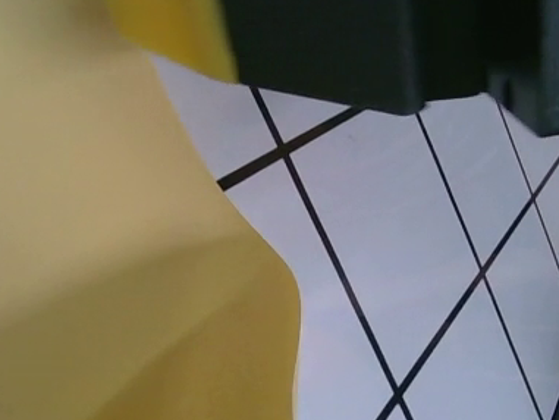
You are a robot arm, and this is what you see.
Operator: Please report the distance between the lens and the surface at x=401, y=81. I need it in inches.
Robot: around 4.2 inches
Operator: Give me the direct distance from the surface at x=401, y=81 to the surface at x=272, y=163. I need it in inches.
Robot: around 3.7 inches
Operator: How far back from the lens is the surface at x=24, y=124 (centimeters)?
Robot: around 13.6 centimeters
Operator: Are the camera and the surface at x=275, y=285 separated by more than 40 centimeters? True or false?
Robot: false
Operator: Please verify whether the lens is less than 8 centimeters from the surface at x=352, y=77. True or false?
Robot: false
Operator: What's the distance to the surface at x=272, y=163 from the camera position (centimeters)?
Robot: around 19.5 centimeters
